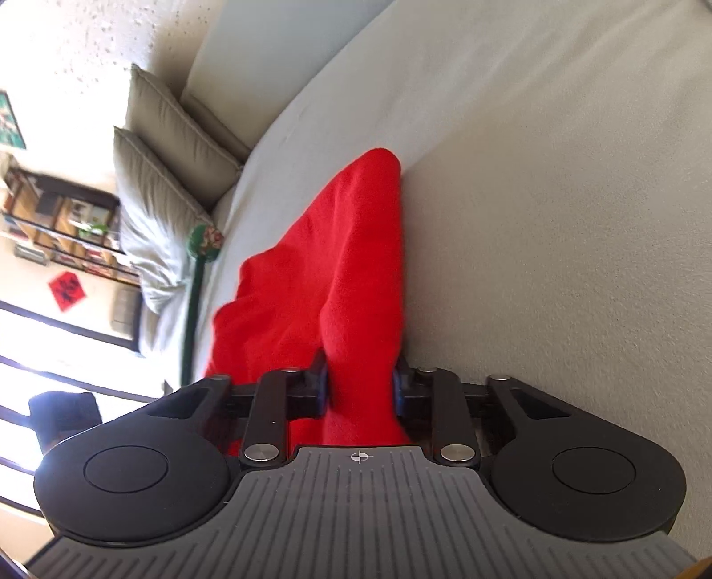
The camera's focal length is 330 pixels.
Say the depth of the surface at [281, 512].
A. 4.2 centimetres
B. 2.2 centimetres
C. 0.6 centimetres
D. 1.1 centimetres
A. 4.2 centimetres

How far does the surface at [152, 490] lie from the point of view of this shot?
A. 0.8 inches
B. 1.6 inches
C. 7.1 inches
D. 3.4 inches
B. 1.6 inches

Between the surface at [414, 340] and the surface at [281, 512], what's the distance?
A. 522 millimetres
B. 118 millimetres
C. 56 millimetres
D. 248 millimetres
B. 118 millimetres

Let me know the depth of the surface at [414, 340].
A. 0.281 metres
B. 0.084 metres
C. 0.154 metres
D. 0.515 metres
C. 0.154 metres

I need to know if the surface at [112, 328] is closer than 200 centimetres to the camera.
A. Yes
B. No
B. No

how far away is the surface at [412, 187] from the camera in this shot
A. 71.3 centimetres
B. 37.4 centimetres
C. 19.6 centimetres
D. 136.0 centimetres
C. 19.6 centimetres

